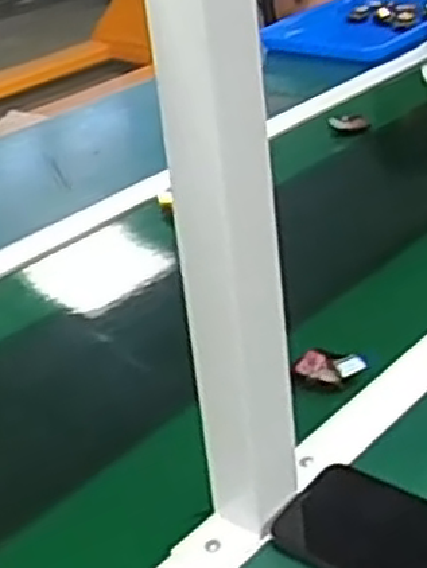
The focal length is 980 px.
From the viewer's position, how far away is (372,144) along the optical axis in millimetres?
1792

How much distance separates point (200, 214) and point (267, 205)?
3.9cm

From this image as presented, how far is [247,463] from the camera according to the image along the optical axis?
580 millimetres

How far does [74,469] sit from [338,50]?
2.565ft

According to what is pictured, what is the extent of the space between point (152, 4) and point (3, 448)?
593 mm

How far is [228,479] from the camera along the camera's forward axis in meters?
0.60

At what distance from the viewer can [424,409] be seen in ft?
2.23

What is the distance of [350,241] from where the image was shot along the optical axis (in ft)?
6.39

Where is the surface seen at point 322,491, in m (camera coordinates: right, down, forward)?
(0.070, 0.131, 0.631)

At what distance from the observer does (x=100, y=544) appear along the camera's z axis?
65.6 centimetres

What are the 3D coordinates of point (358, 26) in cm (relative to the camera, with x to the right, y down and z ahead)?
(22.5, -39.8, 147.6)

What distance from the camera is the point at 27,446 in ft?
3.14

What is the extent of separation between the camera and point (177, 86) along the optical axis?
483 mm

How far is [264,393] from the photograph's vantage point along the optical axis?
0.57m

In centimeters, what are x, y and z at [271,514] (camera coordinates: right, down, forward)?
(3.5, 13.8, 60.0)
